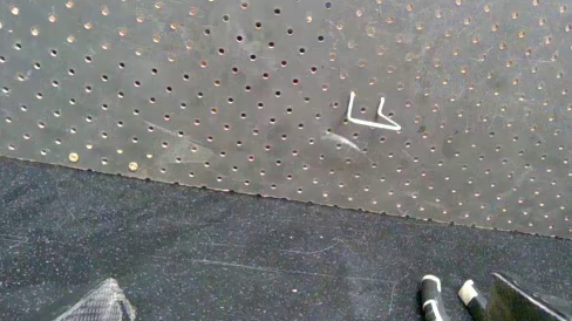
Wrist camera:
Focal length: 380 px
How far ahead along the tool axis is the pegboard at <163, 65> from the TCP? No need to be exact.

about 0.24 metres

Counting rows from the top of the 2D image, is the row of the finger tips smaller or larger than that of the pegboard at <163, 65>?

larger

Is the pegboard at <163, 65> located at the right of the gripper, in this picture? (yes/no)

no

